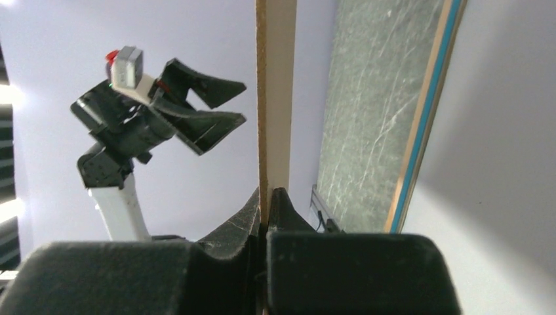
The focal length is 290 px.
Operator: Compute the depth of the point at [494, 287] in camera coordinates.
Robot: ~25 centimeters
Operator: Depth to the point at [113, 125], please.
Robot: ~42 centimeters
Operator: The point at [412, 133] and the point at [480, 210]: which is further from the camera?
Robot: The point at [412, 133]
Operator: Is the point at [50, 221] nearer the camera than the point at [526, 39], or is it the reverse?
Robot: The point at [526, 39]
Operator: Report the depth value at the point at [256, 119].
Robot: ~83 centimeters
